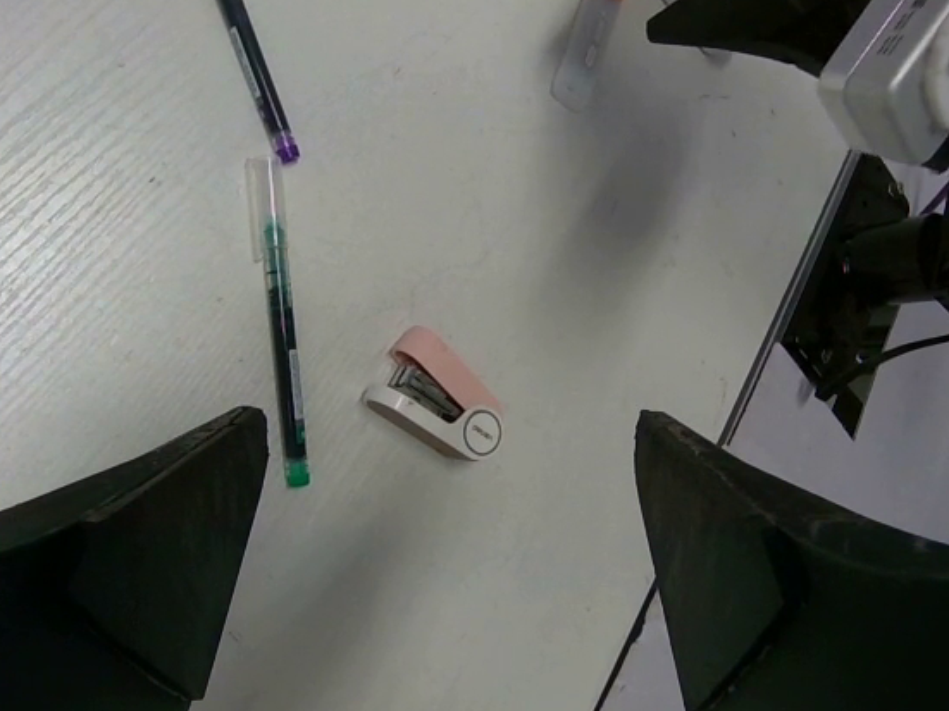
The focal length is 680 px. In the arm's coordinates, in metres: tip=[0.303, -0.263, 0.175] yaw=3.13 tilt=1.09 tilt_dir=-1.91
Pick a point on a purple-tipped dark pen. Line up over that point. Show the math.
Purple-tipped dark pen: at (233, 14)
Where the gripper would land: (257, 423)
Gap right in the picture ≈ -0.021 m
Gap up in the picture ≈ 0.171 m
Picture right, in the arm's axes = (cos(yaw), sin(yaw)) = (cos(3.13), sin(3.13)) = (-1.000, 0.012)
Picture up, in the arm's axes = (-sin(yaw), cos(yaw)) = (-0.012, -1.000)
Move = gap right × picture right + gap up × picture up = -0.021 × (-1.000, 0.012) + 0.171 × (-0.012, -1.000) = (0.019, -0.171) m
Goal = tip + move = (0.303, -0.263) + (0.019, -0.171) = (0.322, -0.434) m
Length of the move = √(0.019² + (-0.171)²) = 0.172 m
Lined up already (within 0.02 m)? 0.172 ≥ 0.02, so no
